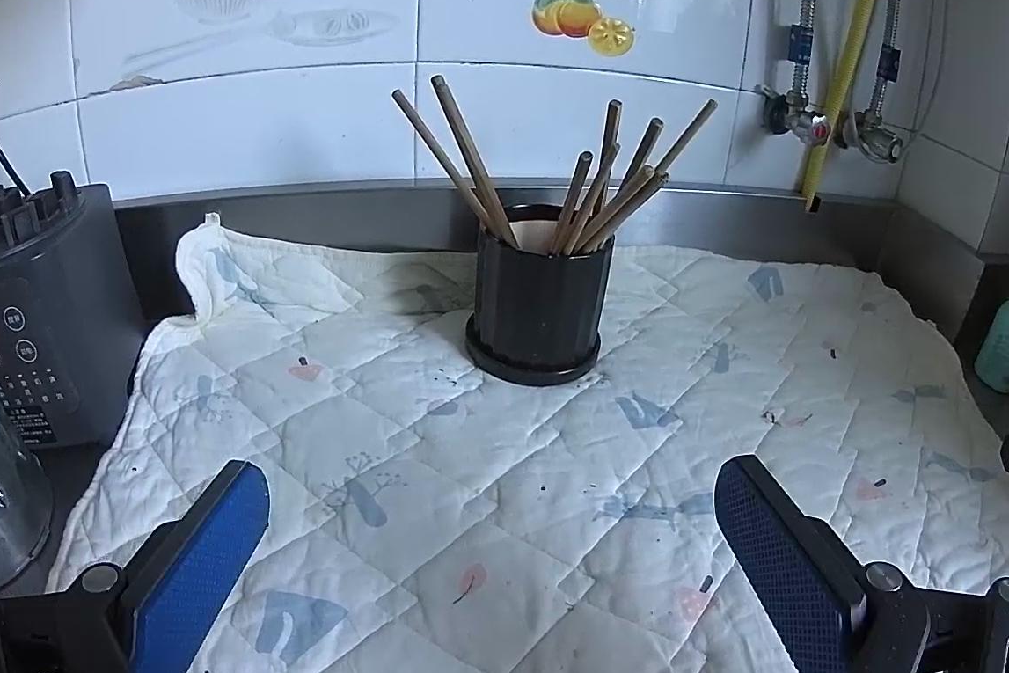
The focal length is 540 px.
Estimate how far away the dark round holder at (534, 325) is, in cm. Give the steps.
Real size ≈ 9.9 cm
Opposite edges: (474, 298), (600, 315)
Size in pixels = sqrt((600 - 474)^2 + (315 - 298)^2) = 127 px
Depth = focal length * real size / size in pixels = 540 * 9.9 / 127 = 42.1 cm
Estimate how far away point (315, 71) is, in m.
0.422
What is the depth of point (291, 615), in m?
0.235
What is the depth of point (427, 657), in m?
0.224
